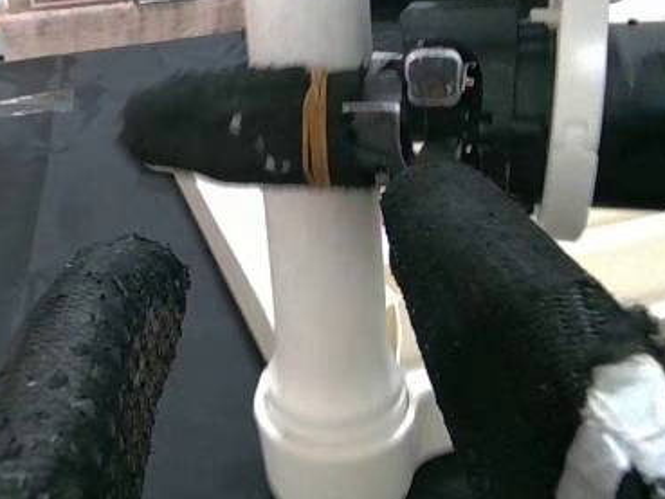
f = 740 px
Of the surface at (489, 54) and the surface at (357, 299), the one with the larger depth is the surface at (357, 299).
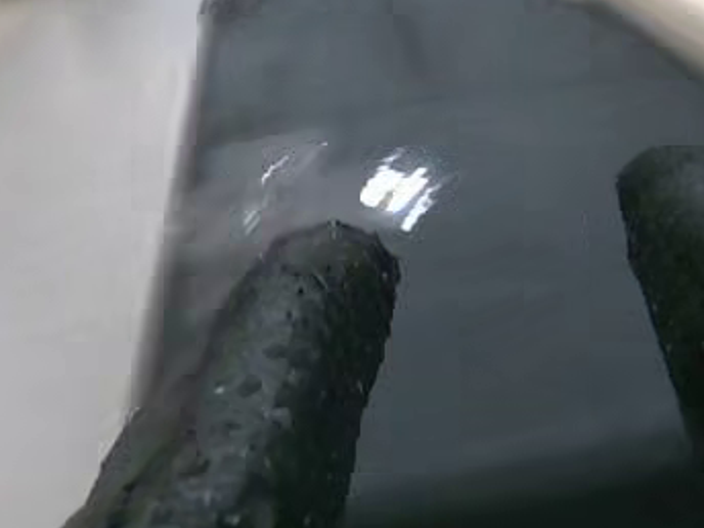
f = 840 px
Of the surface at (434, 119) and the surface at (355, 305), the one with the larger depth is the surface at (434, 119).
